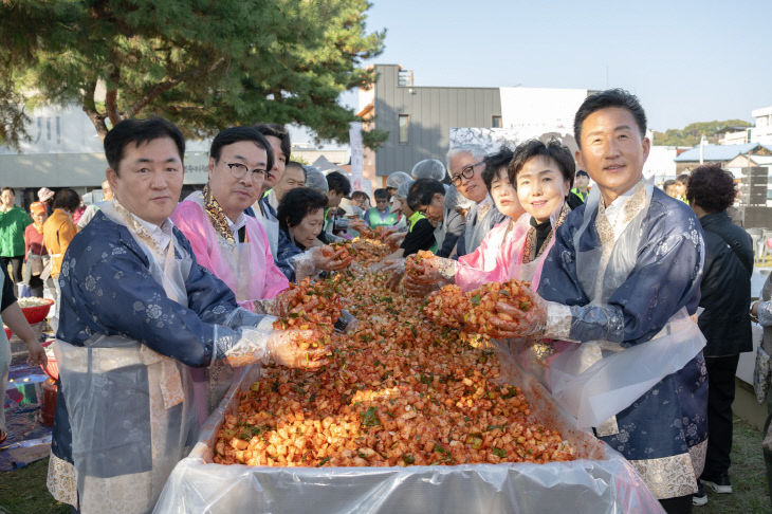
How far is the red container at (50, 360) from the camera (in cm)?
402.3
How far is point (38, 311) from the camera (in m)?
5.480
